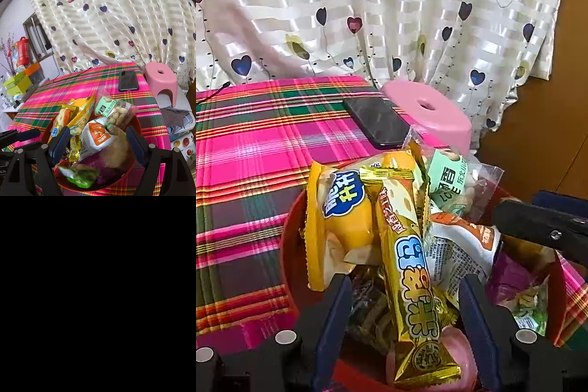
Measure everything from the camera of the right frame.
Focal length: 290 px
1. Could you check if the yellow packet located at <333, 217> is closer to the camera than 10 cm?
Options: No | Yes
No
2. Depth check: which is nearer the camera, the spot at <283, 0> or the red bowl located at <293, 251>?
Options: the red bowl located at <293, 251> | the spot at <283, 0>
the red bowl located at <293, 251>
3. So how far away from us is the black phone located at <376, 121> in this picture?
Options: 42.6 cm | 75.1 cm
42.6 cm
4. Q: distance between the yellow packet located at <333, 217> and the black phone located at <376, 121>?
Options: 28.5 cm | 57.7 cm | 116.5 cm
28.5 cm
5. Distance between the long gold bar packet located at <405, 268> and the red bowl located at <293, 251> please
Options: 16.5 cm | 31.1 cm | 8.8 cm
8.8 cm
6. how far away is the long gold bar packet located at <405, 268> from the camera in this shot
Options: 14.4 cm | 64.1 cm | 30.3 cm | 135.4 cm
14.4 cm
